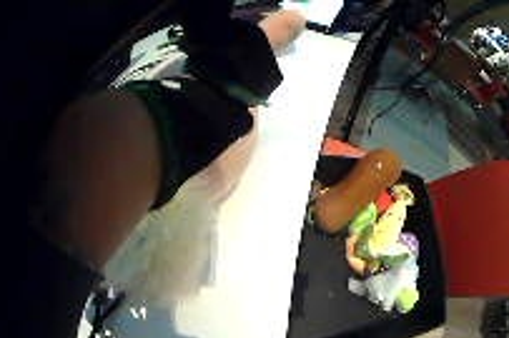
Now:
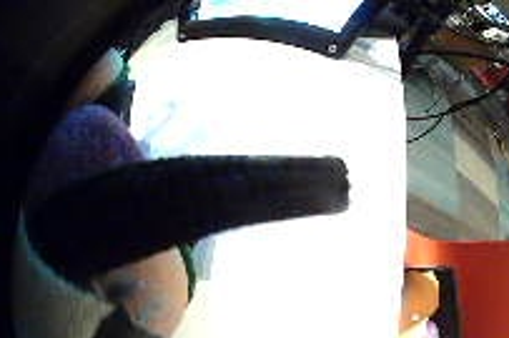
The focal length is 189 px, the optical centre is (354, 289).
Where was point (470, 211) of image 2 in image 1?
hidden
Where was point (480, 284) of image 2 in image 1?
[454, 204]
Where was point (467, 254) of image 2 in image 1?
[440, 185]
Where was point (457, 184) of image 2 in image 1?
hidden
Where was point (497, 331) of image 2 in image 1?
[477, 240]
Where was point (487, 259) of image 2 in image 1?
[457, 183]
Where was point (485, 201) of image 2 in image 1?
hidden
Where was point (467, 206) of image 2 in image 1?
hidden
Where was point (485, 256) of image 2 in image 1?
[455, 182]
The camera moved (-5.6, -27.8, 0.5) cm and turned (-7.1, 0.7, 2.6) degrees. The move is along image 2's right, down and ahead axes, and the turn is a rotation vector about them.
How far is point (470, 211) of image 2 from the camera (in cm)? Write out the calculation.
Same point in image 1: hidden, so can't triangulate
Depth by eye ≈ 138.8 cm
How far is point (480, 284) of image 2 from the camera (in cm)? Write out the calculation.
Same point in image 1: (454, 204)
Lens distortion: too large to triangulate
Depth by eye ≈ 40.6 cm
